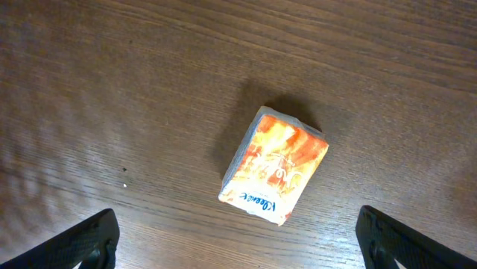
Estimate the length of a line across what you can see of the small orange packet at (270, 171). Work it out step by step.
Real size ≈ 7.9 cm
Edges: (249, 213), (297, 120)
Size in pixels = sqrt((297 - 249)^2 + (213 - 120)^2) = 105 px
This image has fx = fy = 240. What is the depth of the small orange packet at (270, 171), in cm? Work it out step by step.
Depth = focal length * real size / size in pixels = 240 * 7.9 / 105 = 18.1 cm
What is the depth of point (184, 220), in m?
0.223
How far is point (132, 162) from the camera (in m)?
0.211
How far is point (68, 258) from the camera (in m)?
0.068
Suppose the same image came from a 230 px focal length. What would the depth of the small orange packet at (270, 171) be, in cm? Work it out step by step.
Depth = focal length * real size / size in pixels = 230 * 7.9 / 105 = 17.3 cm
